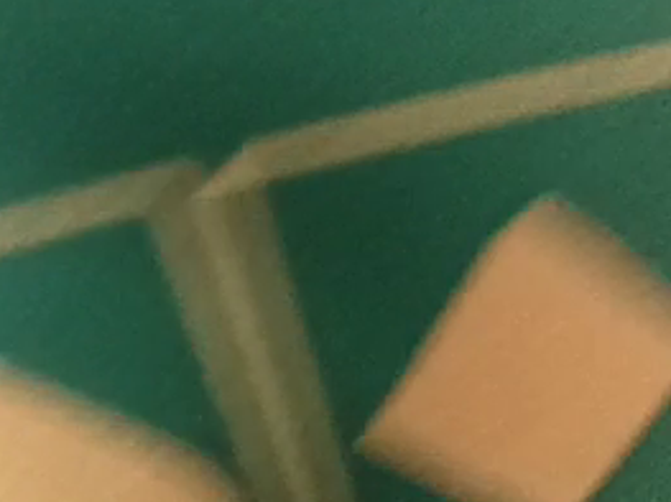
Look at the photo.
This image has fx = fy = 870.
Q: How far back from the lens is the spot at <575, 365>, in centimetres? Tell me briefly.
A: It's about 7.0 cm away.
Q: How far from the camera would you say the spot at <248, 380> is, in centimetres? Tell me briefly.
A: About 6.9 cm.
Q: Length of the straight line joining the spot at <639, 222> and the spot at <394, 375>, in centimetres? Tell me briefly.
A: About 2.3 cm apart.
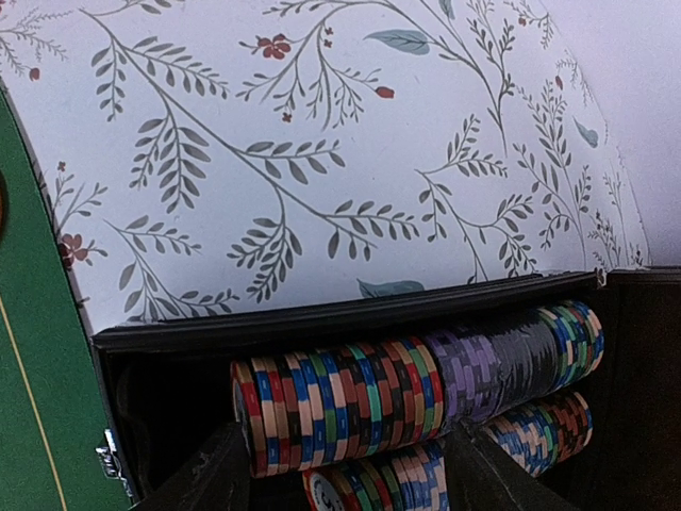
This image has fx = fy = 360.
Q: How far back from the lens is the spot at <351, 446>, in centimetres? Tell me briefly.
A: It's about 10.0 cm away.
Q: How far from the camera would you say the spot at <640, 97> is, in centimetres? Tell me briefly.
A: About 16.2 cm.
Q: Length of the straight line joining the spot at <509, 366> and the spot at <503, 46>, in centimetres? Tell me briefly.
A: About 16.5 cm apart.
